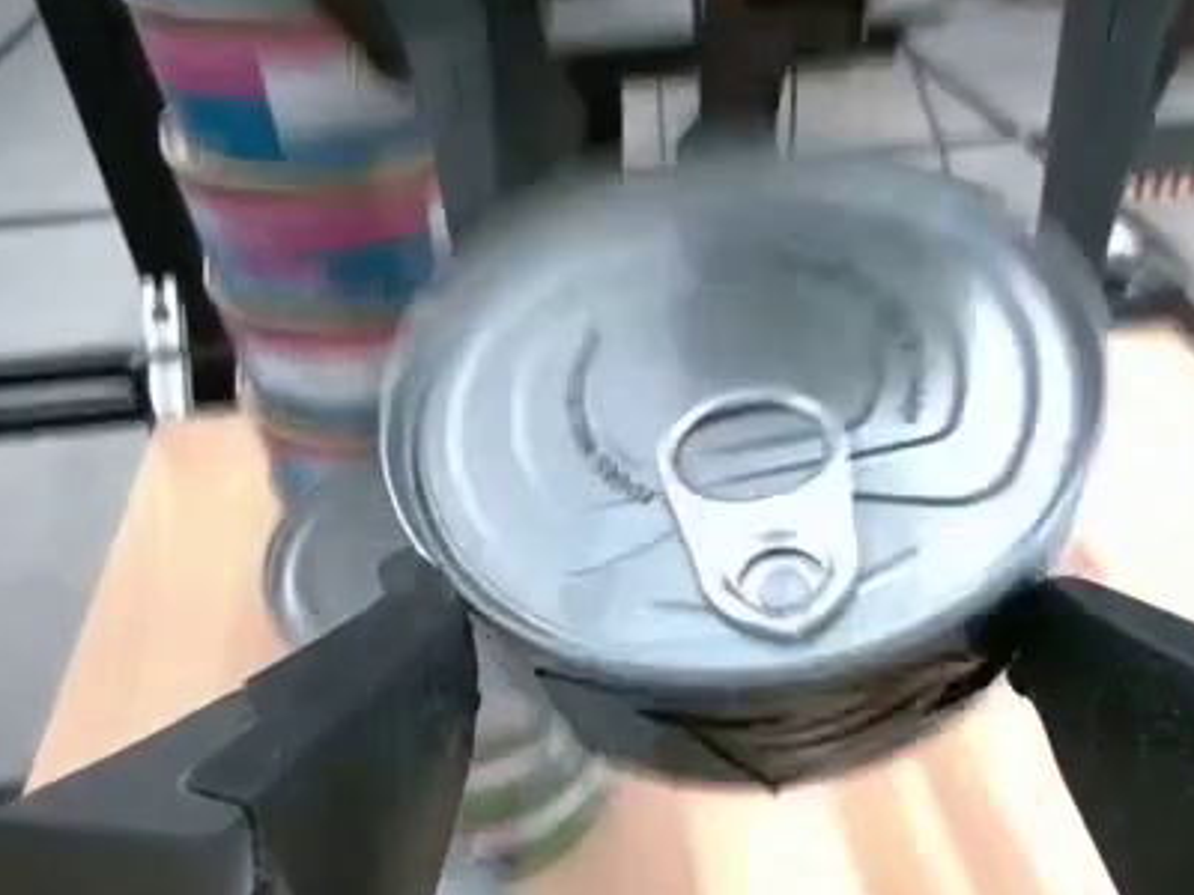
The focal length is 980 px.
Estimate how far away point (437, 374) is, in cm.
11.0
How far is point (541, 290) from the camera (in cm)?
11.3
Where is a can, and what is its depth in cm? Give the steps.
Location: (744, 401)
Edge pixels: (386, 472), (1082, 472)
Size in pixels = 1082 - 386 = 696 px
Real size ≈ 7.3 cm
Distance = focal length × real size / size in pixels = 980 × 7.3 / 696 = 10.3 cm
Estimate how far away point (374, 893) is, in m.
0.08
